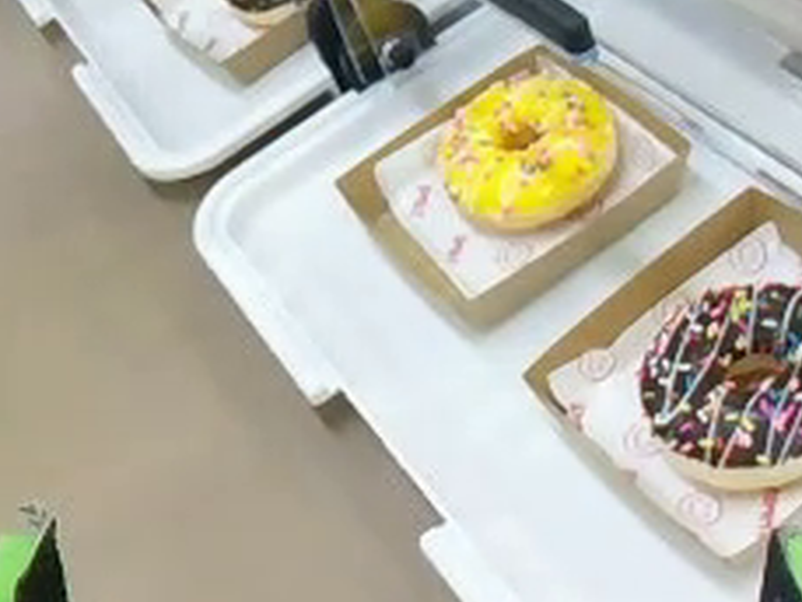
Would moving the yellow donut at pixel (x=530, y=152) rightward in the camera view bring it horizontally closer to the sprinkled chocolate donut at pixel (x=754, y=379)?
Yes
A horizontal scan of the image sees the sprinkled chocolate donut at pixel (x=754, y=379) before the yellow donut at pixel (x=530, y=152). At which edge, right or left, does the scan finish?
Left
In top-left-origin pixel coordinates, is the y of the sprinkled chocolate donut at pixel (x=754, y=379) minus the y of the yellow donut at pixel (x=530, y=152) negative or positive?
Positive
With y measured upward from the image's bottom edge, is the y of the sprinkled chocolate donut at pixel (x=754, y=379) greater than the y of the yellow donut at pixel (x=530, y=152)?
No
